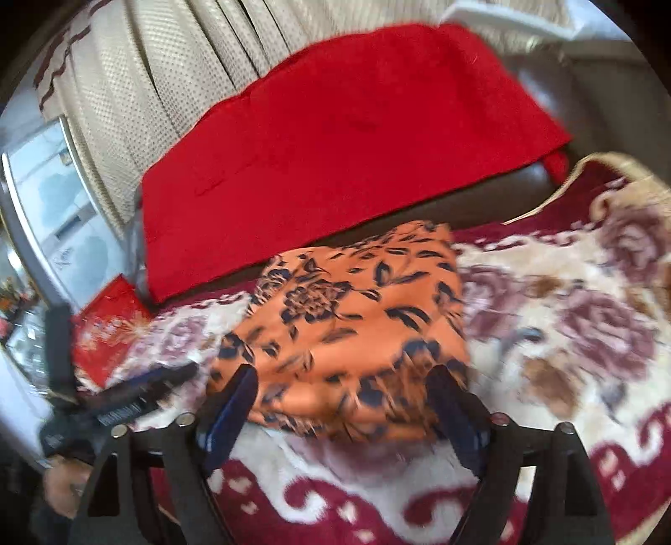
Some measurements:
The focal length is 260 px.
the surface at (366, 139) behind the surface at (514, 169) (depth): 9.3 centimetres
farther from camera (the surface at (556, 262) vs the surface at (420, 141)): the surface at (420, 141)
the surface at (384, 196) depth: 46.5 centimetres
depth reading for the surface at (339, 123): 47.2 centimetres
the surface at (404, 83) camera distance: 40.6 centimetres
